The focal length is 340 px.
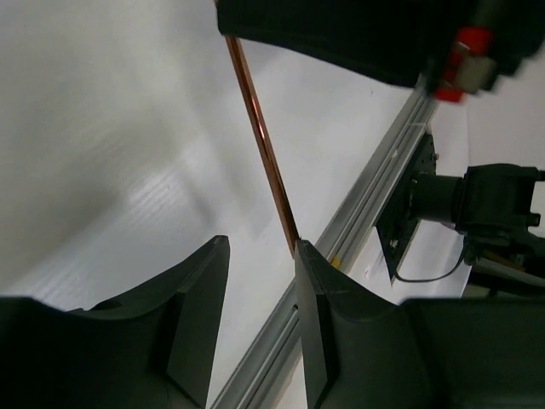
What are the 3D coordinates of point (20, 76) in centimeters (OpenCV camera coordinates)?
(-10.0, -5.2, 13.1)

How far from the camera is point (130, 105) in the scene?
0.542ft

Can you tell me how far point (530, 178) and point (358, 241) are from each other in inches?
7.52

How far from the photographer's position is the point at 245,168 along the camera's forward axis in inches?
9.09

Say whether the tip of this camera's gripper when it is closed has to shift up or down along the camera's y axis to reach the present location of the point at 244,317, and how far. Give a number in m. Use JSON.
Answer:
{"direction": "down", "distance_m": 0.066}

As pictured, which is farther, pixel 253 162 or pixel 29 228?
pixel 253 162

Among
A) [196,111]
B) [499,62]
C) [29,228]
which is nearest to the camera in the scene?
[499,62]

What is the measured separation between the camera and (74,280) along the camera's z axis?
0.157 meters

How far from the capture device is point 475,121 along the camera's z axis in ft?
2.091

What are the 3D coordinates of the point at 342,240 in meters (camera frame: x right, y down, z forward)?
(0.074, 0.035, 0.355)

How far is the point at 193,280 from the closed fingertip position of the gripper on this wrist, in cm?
5.8

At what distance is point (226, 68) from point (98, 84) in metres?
0.080

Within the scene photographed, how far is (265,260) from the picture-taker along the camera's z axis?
0.856 feet

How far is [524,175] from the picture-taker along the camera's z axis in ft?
1.161

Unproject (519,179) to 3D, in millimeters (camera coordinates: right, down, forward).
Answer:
(265, -30, 356)

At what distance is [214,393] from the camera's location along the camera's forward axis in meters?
0.240

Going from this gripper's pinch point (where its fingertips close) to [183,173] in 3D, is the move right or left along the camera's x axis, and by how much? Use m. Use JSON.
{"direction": "left", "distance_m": 0.046}

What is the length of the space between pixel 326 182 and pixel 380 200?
0.119 metres

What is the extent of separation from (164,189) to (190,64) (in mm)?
72

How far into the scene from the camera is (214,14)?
0.193 metres

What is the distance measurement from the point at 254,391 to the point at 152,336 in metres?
0.254

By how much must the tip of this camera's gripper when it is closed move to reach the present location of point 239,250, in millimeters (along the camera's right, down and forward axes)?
(-17, 14, 89)

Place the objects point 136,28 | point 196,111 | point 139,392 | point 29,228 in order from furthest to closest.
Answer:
point 196,111 > point 136,28 > point 29,228 > point 139,392

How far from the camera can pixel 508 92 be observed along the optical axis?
56.9 cm

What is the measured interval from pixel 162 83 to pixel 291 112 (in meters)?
0.111

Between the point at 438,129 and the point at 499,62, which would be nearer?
the point at 499,62
